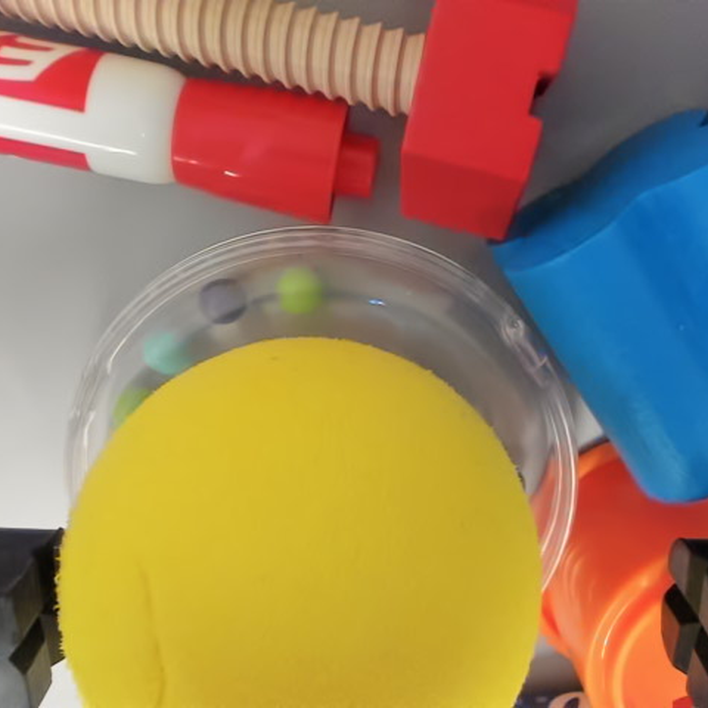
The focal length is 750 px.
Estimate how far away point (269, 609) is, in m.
0.070
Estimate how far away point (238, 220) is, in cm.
12.4
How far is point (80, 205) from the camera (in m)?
0.125
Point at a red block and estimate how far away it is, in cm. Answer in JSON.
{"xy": [494, 52], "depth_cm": 8.8}
